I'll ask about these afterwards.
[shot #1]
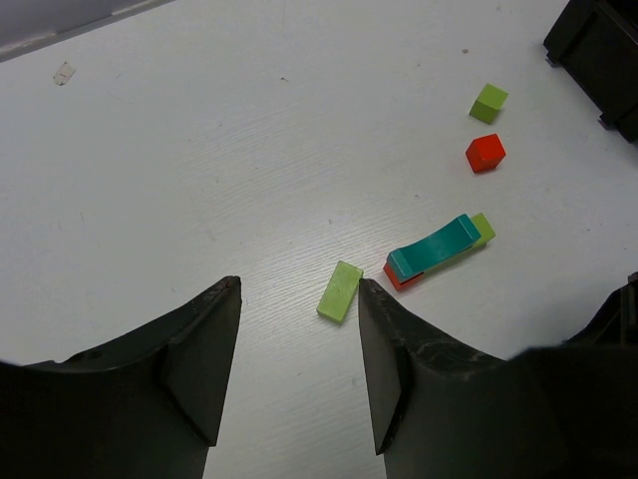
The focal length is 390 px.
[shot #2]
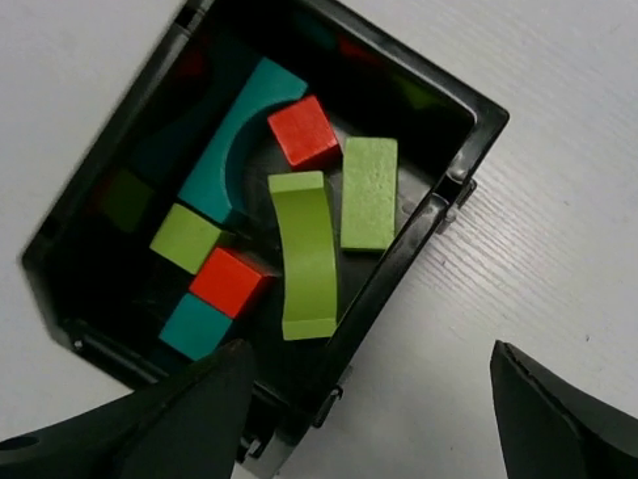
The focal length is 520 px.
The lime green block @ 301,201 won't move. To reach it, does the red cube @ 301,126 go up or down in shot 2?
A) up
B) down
B
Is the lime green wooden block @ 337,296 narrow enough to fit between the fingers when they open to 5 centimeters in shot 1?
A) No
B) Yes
B
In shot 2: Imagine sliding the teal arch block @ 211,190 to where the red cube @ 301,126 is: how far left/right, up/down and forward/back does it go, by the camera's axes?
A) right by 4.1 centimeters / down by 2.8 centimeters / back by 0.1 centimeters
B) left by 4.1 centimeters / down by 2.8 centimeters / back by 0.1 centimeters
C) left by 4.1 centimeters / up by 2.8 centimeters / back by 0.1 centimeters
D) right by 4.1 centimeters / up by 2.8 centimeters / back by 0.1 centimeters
D
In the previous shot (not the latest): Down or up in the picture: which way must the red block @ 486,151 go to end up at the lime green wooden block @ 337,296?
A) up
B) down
B
